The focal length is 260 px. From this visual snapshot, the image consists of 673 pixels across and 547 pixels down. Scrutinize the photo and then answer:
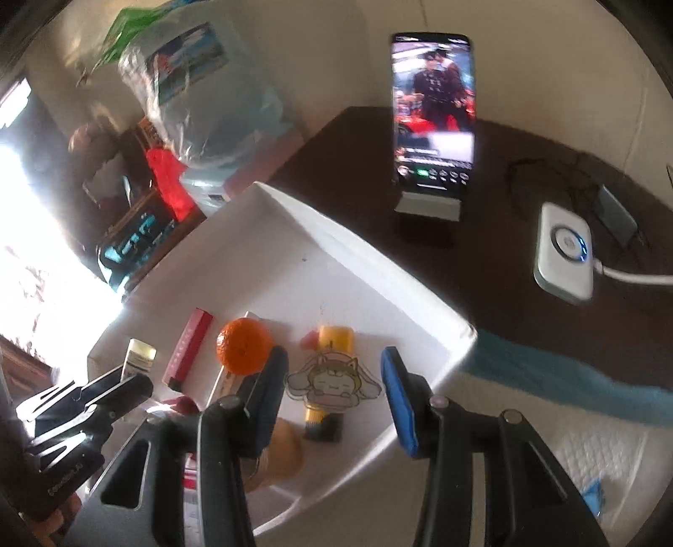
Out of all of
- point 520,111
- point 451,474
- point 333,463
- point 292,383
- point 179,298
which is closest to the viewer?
point 451,474

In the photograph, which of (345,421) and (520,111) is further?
(520,111)

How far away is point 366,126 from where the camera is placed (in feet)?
1.150

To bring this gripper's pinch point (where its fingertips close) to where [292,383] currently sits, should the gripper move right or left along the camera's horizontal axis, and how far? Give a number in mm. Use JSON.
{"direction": "left", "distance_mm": 21}

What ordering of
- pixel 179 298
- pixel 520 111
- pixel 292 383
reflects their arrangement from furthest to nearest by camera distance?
pixel 520 111 → pixel 179 298 → pixel 292 383

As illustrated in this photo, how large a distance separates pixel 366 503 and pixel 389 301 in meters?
0.144

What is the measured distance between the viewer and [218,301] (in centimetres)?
23.0

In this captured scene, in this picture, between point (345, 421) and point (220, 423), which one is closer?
point (220, 423)

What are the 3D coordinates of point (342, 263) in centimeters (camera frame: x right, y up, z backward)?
(0.7, 1.7, -21.5)

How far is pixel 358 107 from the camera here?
0.405 m

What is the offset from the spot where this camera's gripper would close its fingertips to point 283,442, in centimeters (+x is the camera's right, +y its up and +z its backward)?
(-3.2, -5.8, -0.3)

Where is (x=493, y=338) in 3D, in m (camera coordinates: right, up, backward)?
(0.108, -0.037, -0.151)

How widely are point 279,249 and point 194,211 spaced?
66.5 centimetres

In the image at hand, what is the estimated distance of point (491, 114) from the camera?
0.314 metres

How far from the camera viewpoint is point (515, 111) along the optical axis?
281mm

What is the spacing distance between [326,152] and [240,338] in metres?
0.279

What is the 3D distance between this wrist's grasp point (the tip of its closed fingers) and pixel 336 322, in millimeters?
62

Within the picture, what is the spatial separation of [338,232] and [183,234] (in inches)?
27.80

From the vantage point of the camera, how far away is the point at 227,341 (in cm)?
16.3

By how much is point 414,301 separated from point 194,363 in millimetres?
190

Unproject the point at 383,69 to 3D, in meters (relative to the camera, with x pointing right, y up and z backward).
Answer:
(0.090, 0.394, -0.349)

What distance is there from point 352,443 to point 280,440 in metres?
0.045

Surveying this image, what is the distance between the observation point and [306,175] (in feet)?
1.008

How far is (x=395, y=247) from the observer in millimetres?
213

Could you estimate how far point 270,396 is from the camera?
0.088 m

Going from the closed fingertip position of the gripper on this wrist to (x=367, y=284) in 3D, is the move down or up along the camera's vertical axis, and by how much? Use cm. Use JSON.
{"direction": "up", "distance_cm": 3.6}

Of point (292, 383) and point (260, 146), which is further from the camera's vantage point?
point (260, 146)
